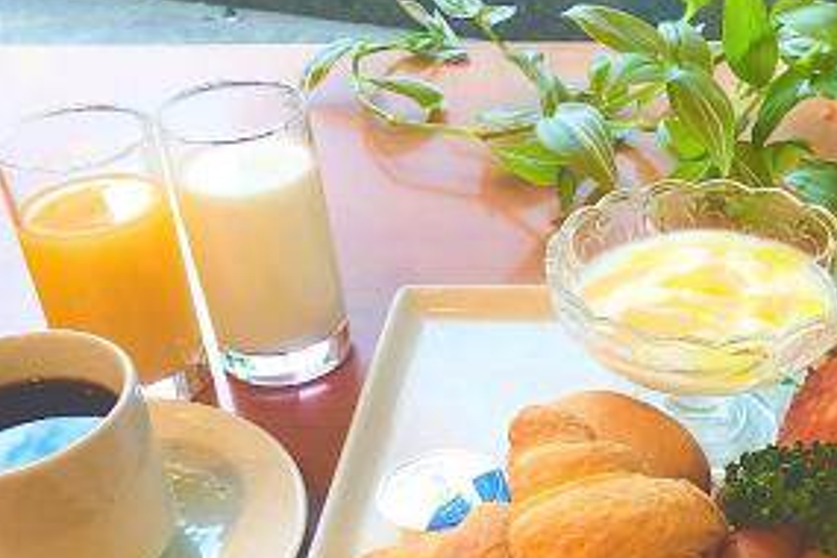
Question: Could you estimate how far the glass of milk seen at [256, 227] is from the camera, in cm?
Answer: 63.4 centimetres

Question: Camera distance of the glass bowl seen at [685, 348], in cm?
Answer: 59.1 centimetres

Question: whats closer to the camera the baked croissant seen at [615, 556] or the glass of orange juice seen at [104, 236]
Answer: the baked croissant

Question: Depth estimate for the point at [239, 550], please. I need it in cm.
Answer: 56.7 centimetres

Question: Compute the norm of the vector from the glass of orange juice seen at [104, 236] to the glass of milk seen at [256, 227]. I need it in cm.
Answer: 4.8 centimetres

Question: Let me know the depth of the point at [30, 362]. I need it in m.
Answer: 0.563 metres

